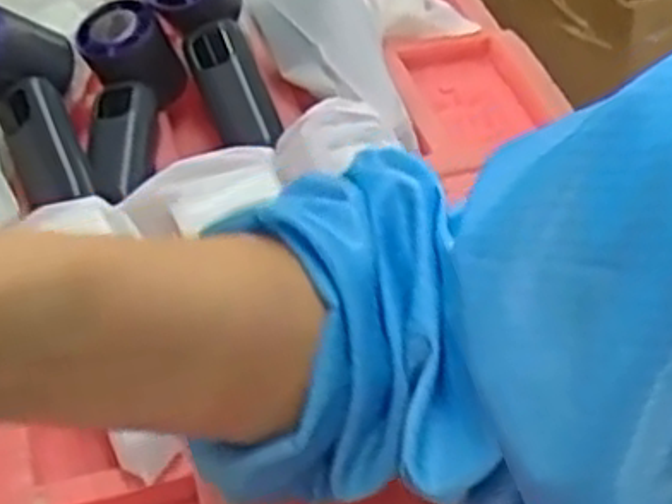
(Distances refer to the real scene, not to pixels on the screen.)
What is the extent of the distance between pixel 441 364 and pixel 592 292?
84 mm

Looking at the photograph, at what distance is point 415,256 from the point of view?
0.373 meters

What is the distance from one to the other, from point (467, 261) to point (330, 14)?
392 mm

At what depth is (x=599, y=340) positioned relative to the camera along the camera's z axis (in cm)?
28.5

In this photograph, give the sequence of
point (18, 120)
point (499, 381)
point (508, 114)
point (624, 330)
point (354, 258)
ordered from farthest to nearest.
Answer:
point (508, 114) → point (18, 120) → point (354, 258) → point (499, 381) → point (624, 330)

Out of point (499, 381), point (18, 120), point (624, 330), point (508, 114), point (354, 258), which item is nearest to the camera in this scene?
point (624, 330)

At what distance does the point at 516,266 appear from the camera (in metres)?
0.308

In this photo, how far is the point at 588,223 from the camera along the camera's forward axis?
291 mm

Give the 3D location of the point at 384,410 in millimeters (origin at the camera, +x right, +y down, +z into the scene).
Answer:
(18, 59, 378)

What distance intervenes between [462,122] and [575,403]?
16.05 inches

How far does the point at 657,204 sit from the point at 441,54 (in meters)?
0.489

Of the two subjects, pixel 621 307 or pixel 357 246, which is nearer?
pixel 621 307

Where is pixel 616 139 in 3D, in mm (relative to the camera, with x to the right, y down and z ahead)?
(81, -33, 288)

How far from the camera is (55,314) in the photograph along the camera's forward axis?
0.915ft

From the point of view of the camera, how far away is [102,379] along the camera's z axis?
30.2 cm

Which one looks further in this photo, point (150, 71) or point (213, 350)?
point (150, 71)

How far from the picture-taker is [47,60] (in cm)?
63.1

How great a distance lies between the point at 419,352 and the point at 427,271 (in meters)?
0.029

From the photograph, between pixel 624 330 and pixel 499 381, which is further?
pixel 499 381

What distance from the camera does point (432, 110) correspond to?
695 millimetres

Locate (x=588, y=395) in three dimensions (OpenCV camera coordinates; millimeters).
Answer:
(74, 42, 293)

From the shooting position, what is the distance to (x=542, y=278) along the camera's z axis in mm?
304
